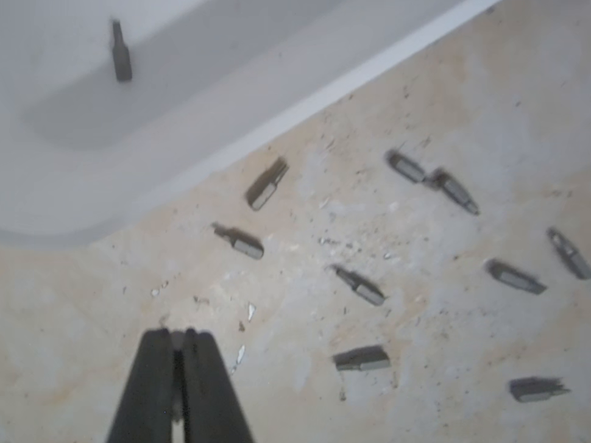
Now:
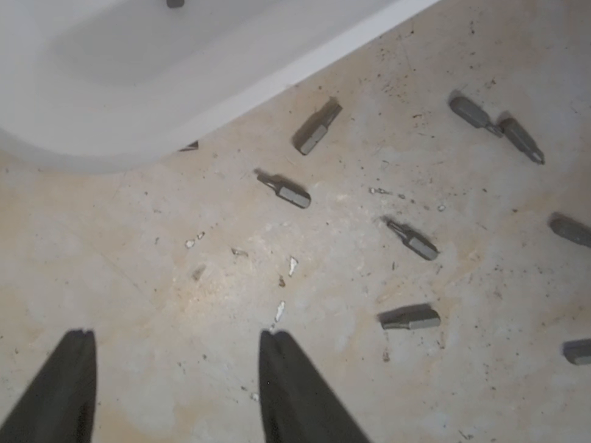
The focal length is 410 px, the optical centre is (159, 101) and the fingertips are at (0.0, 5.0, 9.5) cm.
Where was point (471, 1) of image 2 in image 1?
[404, 69]
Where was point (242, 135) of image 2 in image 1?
[199, 192]
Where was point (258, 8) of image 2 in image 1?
[206, 80]
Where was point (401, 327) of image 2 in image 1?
[353, 368]
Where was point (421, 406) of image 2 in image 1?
[378, 442]
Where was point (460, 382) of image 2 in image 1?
[414, 419]
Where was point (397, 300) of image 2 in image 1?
[350, 342]
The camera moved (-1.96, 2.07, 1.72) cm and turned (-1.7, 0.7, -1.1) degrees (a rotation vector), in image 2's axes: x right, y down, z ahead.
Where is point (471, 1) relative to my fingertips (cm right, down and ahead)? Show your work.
Same point in image 1: (404, 69)
Lens distortion: small
With the camera's turn undone = (404, 69) rotated by (1.7, -0.7, 1.1) degrees = (399, 62)
Shift in x = 399 - 471 = -72 px
Pixels from centre = 399 - 159 = 240 px
Depth = (focal length × move right - pixels from centre × move ahead) / shift = (410 × (-1.96) - 240 × 1.72) / (-72) = (-803.6 - 412.8) / (-72) = -1216.4 / (-72) = 16.9 cm
Right of the camera ≈ 12.9 cm
Down from the camera ≈ -3.9 cm
From the fingertips = (right, down, depth) - fingertips = (12.9, -3.9, 16.9) - (0.0, 5.0, 9.5) = (12.9, -8.9, 7.4) cm
Between the fingers? no
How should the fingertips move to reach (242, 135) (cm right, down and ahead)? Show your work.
Same point in image 1: (199, 192)
Lens distortion: small
With the camera's turn undone = (199, 192) rotated by (1.7, -0.7, 1.1) degrees = (192, 180)
Shift in x = 192 - 242 = -50 px
Pixels from centre = 192 - 159 = 33 px
Depth = (focal length × move right - pixels from centre × move ahead) / shift = (410 × (-1.96) - 33 × 1.72) / (-50) = (-803.6 - 56.76) / (-50) = -860.36 / (-50) = 17.2 cm
Right of the camera = (x - centre x) × depth / focal length = (242 - 159) × 17.2 / 410 = 3.5 cm
Down from the camera = (y - centre y) × depth / focal length = (135 - 101) × 17.2 / 410 = 1.4 cm
From the fingertips = (right, down, depth) - fingertips = (3.5, 1.4, 17.2) - (0.0, 5.0, 9.5) = (3.5, -3.6, 7.7) cm
Between the fingers? no
